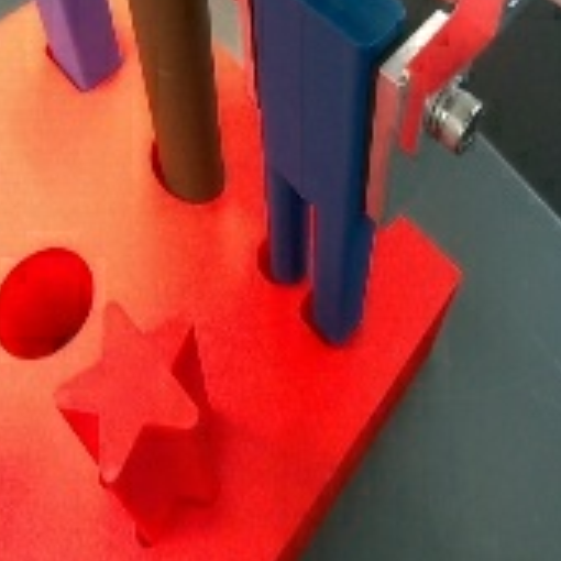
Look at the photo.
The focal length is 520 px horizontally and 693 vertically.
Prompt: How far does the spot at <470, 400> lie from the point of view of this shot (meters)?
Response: ~0.231 meters

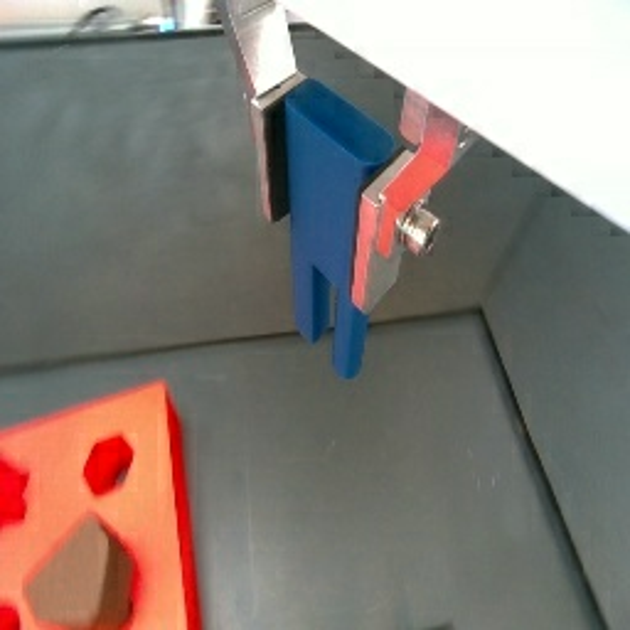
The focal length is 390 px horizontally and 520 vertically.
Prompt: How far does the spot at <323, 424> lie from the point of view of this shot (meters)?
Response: ~0.348 meters

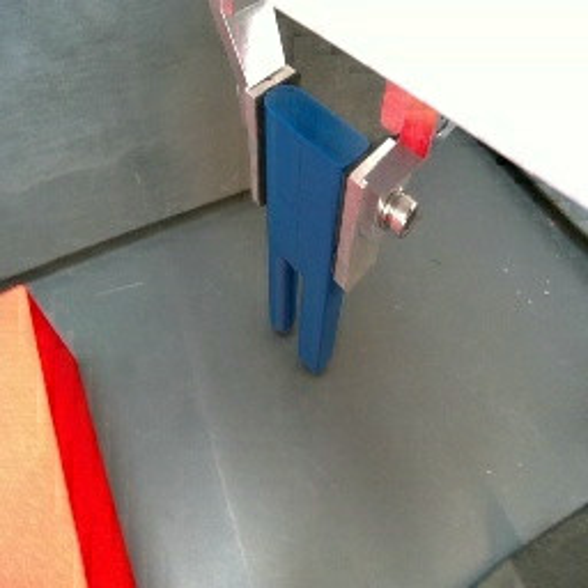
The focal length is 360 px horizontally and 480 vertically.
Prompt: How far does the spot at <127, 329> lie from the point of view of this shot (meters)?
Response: ~0.207 meters

